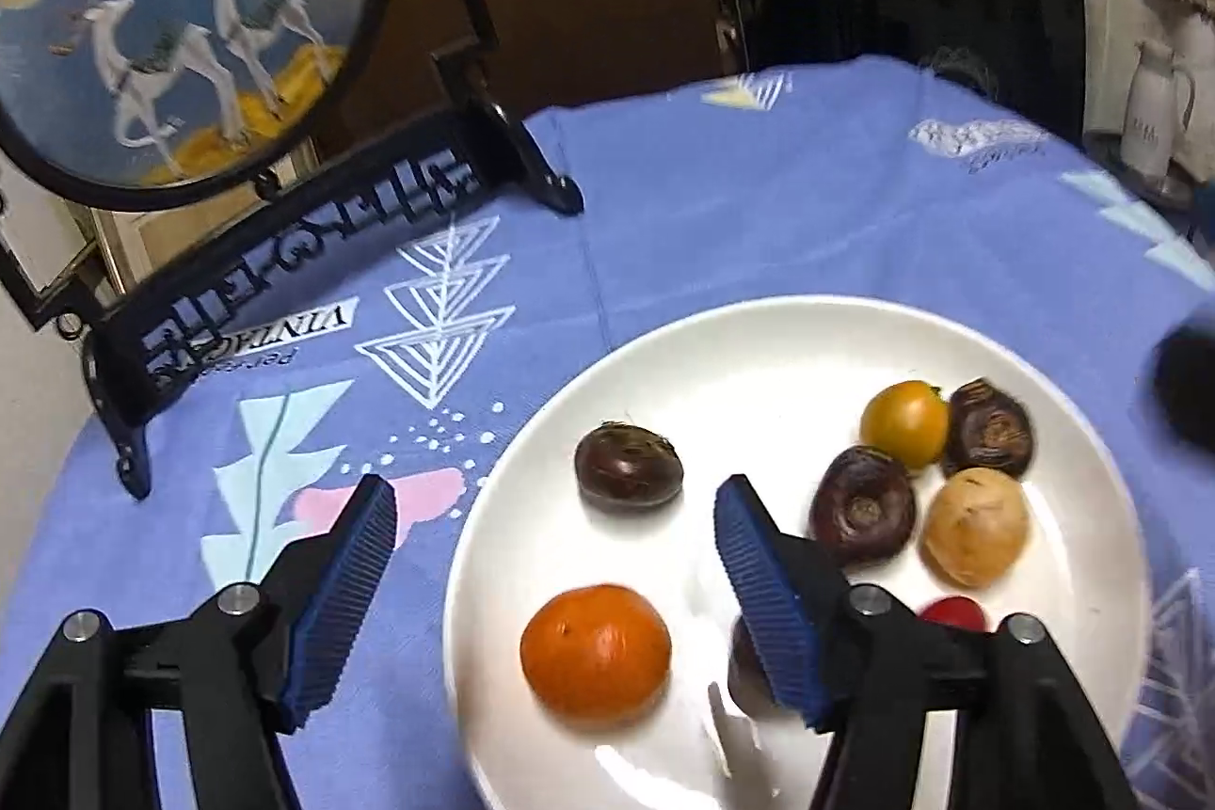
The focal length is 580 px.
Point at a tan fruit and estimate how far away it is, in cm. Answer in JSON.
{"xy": [976, 539], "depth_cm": 14.5}
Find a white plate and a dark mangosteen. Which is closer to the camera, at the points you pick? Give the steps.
White plate: at (751, 342), depth: about 24.7 cm
Dark mangosteen: at (629, 467), depth: about 20.8 cm
Comparison: 20.8 < 24.7
Closer to the camera: dark mangosteen
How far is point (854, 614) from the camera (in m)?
0.070
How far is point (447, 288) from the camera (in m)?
0.388
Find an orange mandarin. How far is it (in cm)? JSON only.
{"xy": [594, 651], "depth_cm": 14.6}
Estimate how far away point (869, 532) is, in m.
0.169
